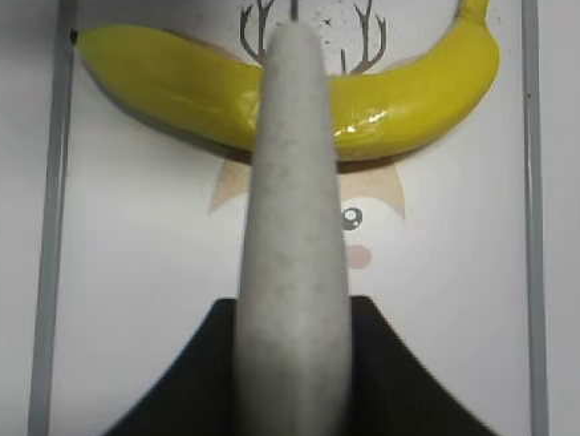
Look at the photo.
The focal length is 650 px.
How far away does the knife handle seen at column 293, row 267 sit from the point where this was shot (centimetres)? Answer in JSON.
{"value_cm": 9.3}
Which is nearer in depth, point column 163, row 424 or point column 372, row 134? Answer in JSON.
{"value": "point column 163, row 424"}
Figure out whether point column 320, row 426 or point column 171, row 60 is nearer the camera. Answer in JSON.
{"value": "point column 320, row 426"}
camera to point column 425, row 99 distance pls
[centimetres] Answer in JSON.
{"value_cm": 27.0}
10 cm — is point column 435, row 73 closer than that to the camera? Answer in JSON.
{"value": false}
